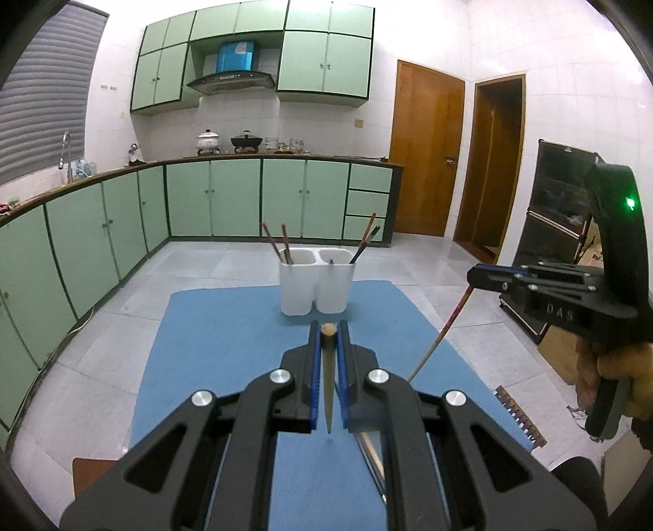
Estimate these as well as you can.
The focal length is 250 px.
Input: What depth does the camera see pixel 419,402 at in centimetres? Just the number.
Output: 7.0
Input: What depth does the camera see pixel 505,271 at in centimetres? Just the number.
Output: 16.3
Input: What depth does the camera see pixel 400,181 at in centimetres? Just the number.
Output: 207.4
